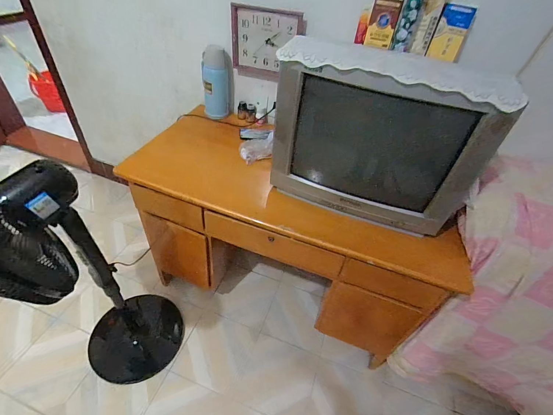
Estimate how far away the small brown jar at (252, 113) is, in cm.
132.8
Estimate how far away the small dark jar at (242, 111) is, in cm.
134.4
